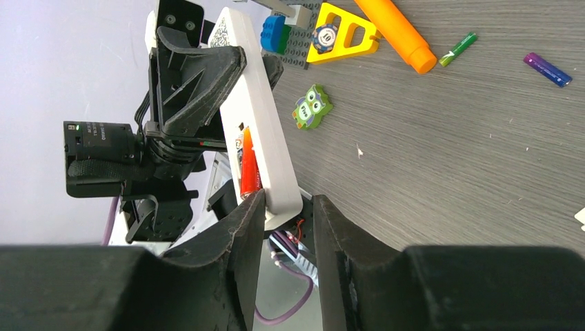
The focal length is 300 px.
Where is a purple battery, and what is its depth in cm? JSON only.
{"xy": [547, 69], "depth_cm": 27.3}
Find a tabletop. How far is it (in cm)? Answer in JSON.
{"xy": [448, 172], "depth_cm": 34.4}
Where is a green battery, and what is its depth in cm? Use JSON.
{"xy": [458, 49], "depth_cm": 33.2}
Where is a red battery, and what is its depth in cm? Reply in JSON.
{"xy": [247, 165], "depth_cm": 15.7}
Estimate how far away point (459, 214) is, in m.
0.33
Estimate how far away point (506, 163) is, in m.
0.30
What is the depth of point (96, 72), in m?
0.53
